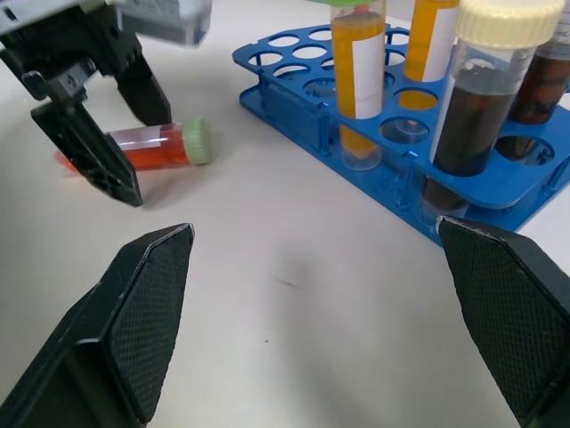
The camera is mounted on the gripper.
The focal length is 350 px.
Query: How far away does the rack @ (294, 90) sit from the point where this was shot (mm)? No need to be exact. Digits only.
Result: 250
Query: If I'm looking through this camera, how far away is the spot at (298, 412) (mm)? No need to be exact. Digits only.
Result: 149
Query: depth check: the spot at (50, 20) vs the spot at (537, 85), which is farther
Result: spot at (537, 85)
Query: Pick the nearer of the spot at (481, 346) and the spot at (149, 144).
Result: spot at (481, 346)
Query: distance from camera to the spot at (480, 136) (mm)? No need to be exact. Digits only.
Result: 159
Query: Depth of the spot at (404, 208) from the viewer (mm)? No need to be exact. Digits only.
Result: 215
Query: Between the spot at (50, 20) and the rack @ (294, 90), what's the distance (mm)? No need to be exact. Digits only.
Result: 147
